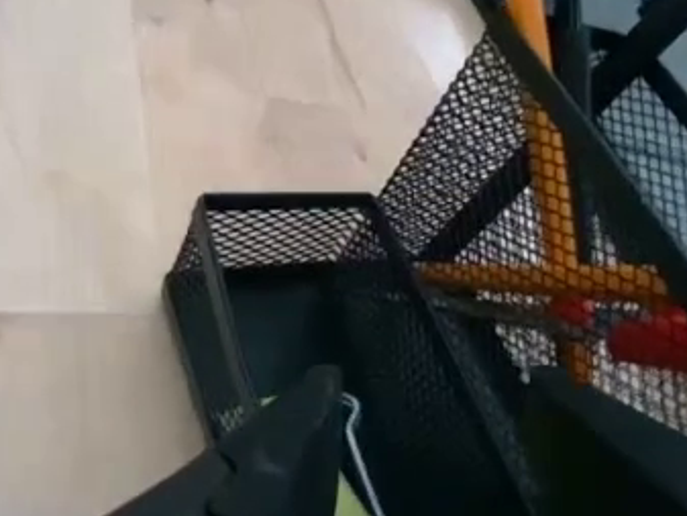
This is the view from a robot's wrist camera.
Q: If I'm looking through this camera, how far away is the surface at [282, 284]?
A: 7.5 in
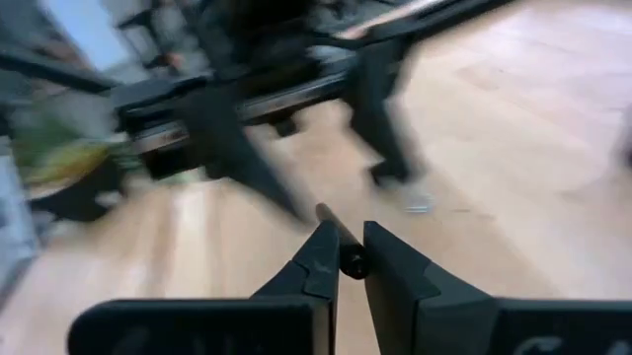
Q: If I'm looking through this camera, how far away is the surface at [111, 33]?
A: 164.1 in
